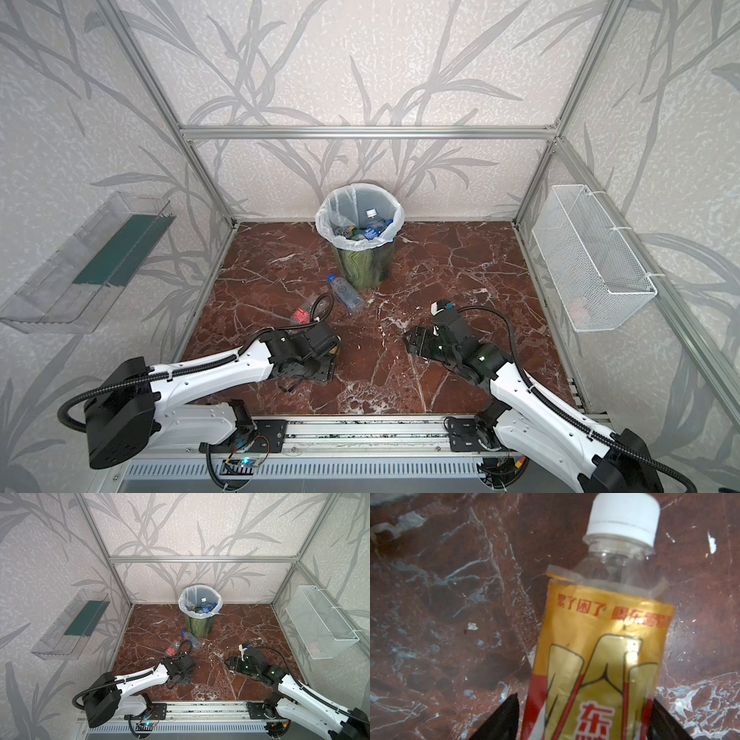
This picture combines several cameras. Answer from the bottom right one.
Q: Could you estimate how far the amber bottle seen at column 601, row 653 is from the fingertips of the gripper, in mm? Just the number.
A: 48
